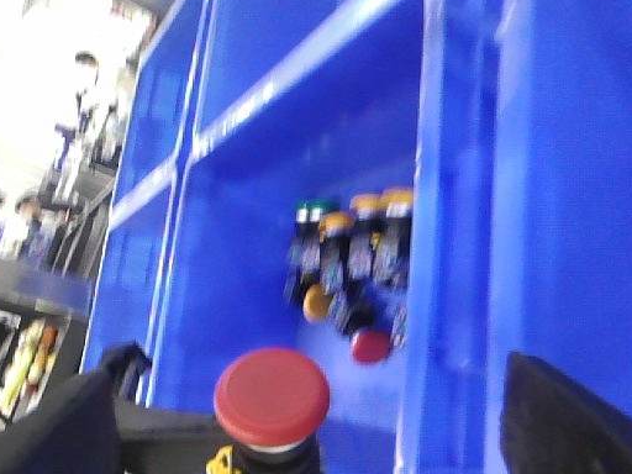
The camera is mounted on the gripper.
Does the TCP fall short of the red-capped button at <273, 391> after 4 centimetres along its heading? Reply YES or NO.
YES
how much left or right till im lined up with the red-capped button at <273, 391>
Left: 1.1 centimetres
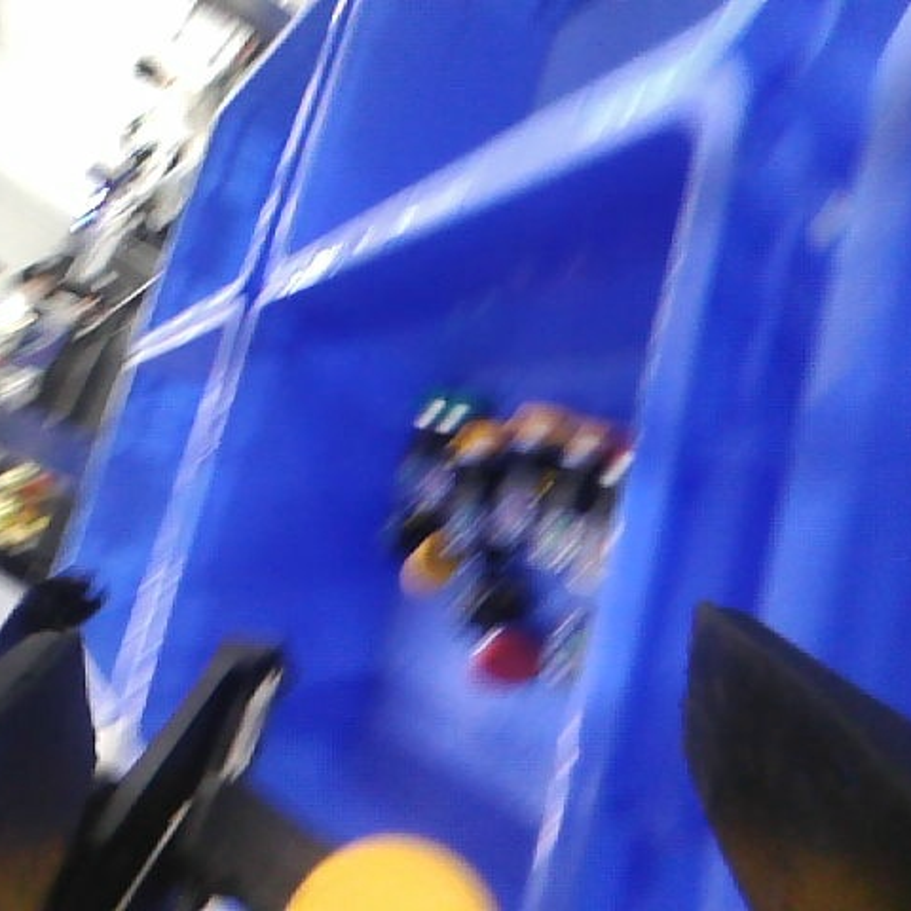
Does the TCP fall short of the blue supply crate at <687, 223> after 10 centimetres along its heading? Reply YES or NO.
YES
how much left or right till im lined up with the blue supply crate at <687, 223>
Right: 8.2 centimetres
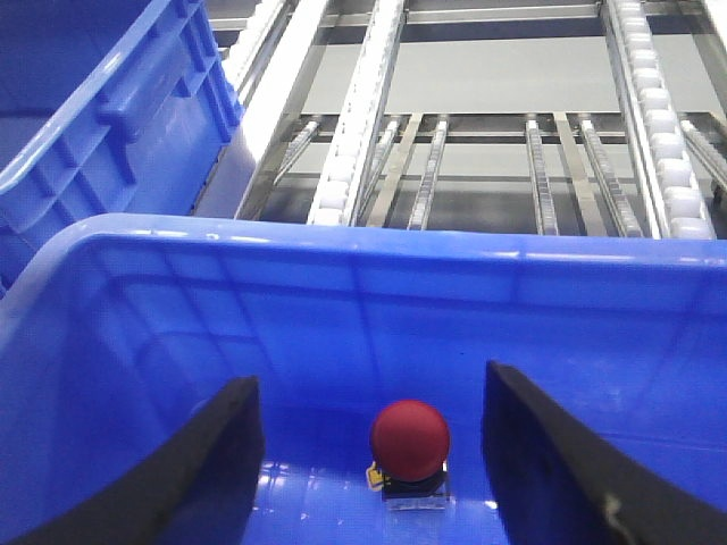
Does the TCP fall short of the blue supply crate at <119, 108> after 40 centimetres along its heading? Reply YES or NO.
NO
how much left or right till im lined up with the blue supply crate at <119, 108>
Left: 16.4 centimetres
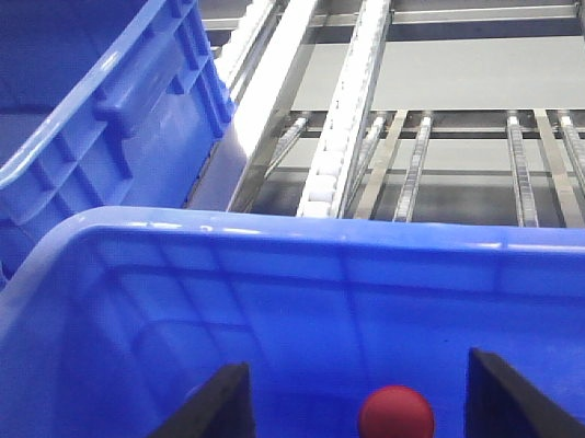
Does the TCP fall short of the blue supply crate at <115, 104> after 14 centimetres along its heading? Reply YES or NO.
YES
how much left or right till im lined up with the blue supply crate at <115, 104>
Left: 16.4 centimetres
